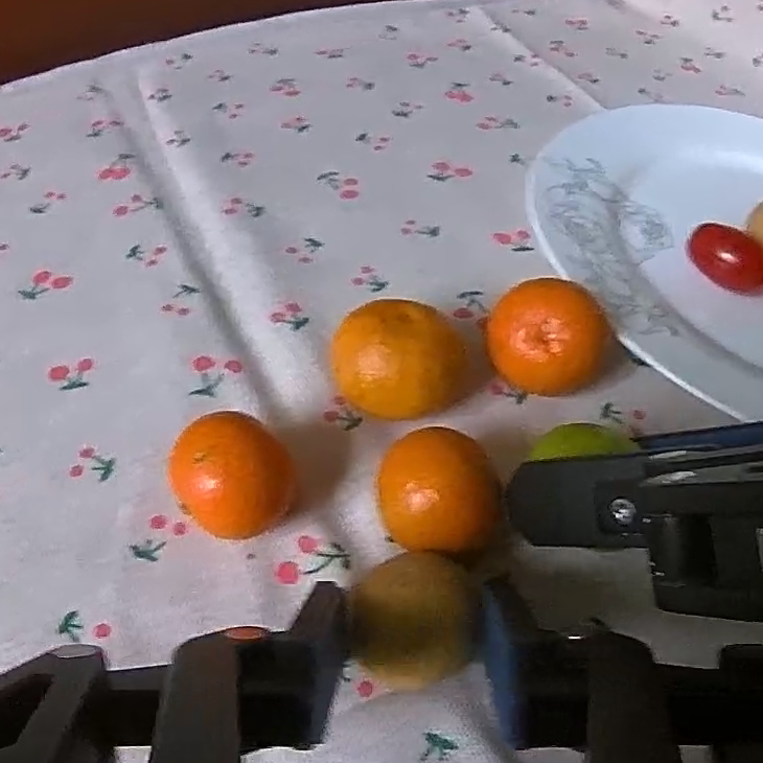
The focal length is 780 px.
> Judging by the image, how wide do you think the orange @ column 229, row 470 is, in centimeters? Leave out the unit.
3.0
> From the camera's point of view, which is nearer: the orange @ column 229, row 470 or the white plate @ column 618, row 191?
orange
